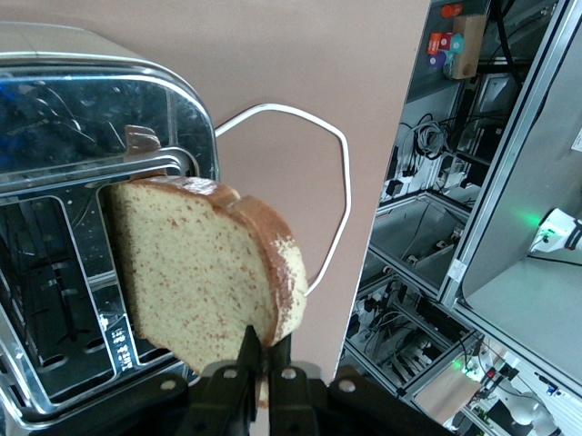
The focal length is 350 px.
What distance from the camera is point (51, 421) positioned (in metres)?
0.218

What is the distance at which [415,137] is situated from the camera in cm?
178.8

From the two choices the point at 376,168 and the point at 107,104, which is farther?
the point at 376,168

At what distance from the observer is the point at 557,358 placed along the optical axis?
1141 millimetres

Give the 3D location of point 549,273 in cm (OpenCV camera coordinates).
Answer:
(113.6, 24.1, 154.3)

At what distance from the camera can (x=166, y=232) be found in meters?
0.163

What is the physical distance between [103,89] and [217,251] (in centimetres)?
8.7

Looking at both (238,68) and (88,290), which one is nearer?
(88,290)

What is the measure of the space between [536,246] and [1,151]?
1909mm

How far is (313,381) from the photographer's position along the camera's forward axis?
0.119 m

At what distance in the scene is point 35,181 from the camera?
0.152m

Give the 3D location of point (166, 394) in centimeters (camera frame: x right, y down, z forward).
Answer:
(-3.8, 5.2, 10.4)

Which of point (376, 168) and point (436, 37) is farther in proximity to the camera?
point (436, 37)

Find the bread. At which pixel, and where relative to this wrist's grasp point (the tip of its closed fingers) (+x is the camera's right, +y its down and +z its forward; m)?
[200,263], offset (-0.030, -0.040, -0.009)

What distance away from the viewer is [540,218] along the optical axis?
1504mm

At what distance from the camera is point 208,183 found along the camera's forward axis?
0.507 feet

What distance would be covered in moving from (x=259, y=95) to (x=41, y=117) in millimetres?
289

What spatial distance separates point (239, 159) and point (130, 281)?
25.4 cm
